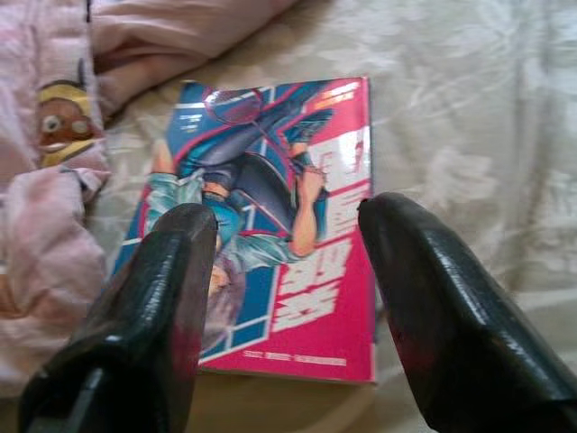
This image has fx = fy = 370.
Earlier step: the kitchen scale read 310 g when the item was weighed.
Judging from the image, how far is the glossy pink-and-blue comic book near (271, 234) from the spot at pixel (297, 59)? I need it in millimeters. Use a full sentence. A straight line from the glossy pink-and-blue comic book near (271, 234) to the spot at pixel (297, 59) would be 180 millimetres long.
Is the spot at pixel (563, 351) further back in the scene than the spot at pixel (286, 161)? no
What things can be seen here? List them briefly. Comic book, pink printed fabric, pale patterned sheet, black gripper fingers
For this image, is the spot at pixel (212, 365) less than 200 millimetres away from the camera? yes
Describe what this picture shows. A comic book with a pink and blue cover lies on a pale patterned sheet beside rumpled pink fabric, with two black gripper fingers in front of it.
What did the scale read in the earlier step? 310 g
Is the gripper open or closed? Open
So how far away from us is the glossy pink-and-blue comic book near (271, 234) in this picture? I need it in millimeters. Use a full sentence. From the viewpoint of this photo, the glossy pink-and-blue comic book near (271, 234) is 207 millimetres away.
